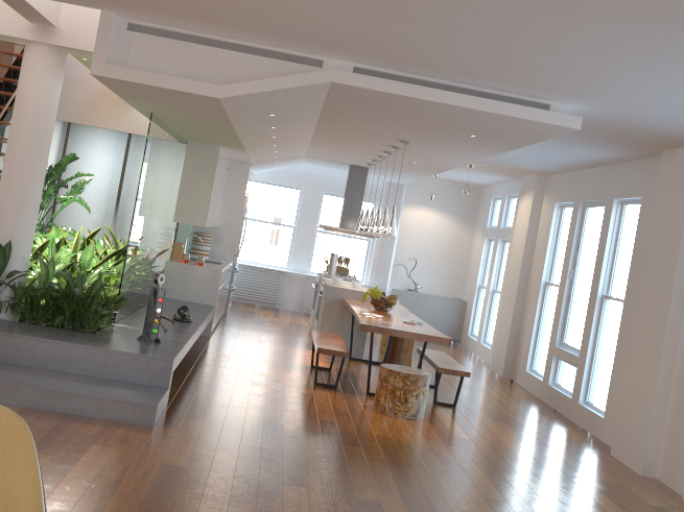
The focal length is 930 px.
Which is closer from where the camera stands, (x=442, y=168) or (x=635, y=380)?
(x=635, y=380)

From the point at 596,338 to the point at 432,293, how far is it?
6.65 meters

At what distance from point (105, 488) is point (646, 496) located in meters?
3.93

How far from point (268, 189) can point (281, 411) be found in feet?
30.3

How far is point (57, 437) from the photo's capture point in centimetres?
566

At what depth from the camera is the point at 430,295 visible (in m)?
15.5

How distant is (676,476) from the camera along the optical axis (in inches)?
278

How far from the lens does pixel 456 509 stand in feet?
18.2

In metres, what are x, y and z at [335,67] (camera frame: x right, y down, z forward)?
(-0.04, -1.34, 6.51)

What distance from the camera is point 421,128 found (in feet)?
26.5

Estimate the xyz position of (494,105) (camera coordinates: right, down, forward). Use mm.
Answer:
(1075, -1060, 6463)

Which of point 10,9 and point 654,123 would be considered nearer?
point 654,123

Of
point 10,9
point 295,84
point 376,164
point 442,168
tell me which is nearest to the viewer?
point 295,84

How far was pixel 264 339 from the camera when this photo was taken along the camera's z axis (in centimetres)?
1183

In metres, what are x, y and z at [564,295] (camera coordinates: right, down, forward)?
(2.54, 0.45, 10.51)

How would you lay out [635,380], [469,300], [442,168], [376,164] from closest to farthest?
[635,380] < [442,168] < [376,164] < [469,300]

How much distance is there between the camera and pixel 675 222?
7527mm

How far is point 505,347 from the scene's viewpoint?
1216 centimetres

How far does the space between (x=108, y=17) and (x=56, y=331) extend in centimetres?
249

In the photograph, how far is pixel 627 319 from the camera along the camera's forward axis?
854 cm

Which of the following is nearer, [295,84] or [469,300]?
[295,84]

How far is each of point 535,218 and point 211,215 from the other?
4190 millimetres

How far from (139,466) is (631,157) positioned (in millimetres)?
5702
